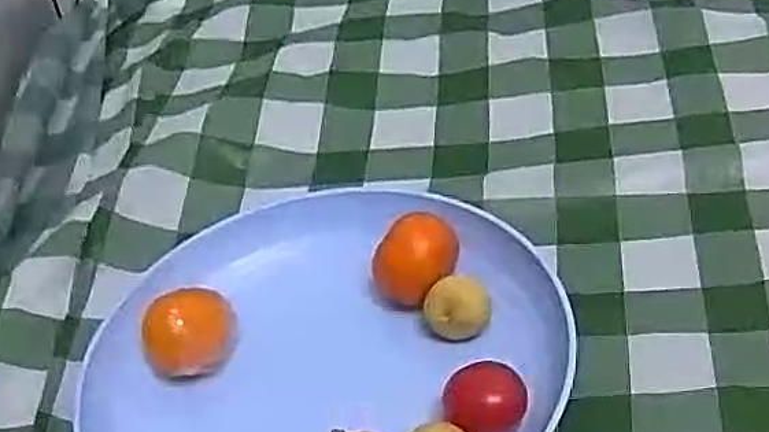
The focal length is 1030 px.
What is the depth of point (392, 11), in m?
0.60
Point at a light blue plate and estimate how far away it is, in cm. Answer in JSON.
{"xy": [326, 355], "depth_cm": 42.0}
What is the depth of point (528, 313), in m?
0.40
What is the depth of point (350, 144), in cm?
52.4
